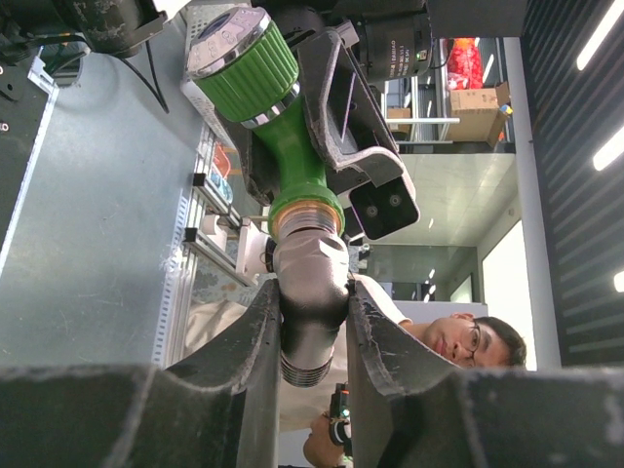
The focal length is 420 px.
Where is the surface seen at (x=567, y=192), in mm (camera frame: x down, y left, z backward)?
(-383, -2367, -3798)

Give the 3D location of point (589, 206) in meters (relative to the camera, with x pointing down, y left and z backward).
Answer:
(-0.237, -2.360, -3.485)

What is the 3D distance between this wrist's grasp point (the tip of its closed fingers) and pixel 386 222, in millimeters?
168

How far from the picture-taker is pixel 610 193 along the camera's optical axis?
324.1 centimetres

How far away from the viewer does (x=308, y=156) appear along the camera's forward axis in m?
0.172

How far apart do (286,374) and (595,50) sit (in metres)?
4.391

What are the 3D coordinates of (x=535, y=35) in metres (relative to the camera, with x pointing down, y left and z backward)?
(-2.142, -2.415, -4.436)

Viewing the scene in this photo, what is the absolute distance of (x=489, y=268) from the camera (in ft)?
16.319

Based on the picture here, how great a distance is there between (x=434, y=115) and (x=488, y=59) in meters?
1.015

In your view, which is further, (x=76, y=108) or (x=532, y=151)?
(x=532, y=151)

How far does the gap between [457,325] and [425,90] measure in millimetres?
4081

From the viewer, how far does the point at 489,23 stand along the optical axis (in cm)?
89.5

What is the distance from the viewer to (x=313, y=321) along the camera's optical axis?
0.129m

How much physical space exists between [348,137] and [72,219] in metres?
0.450

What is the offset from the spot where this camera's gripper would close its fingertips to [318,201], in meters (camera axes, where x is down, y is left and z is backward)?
(-0.030, -0.001, -0.006)

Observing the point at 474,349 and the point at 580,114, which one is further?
the point at 580,114

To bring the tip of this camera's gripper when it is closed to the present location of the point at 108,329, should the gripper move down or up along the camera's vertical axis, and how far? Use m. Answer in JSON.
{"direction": "down", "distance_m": 0.118}

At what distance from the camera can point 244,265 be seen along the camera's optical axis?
1.093 m

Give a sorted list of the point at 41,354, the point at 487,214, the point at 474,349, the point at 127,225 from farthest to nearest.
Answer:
1. the point at 487,214
2. the point at 474,349
3. the point at 127,225
4. the point at 41,354

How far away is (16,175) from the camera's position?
17.46 inches

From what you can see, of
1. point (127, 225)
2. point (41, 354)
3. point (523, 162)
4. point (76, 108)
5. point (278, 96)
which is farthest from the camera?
point (523, 162)

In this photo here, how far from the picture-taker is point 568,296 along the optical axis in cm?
372.9

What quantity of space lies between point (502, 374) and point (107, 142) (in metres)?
0.658

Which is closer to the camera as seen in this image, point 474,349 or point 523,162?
point 474,349

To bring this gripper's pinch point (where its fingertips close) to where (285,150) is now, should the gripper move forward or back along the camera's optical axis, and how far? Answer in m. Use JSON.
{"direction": "forward", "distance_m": 0.025}

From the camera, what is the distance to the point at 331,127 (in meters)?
0.187

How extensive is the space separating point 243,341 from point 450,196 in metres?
5.022
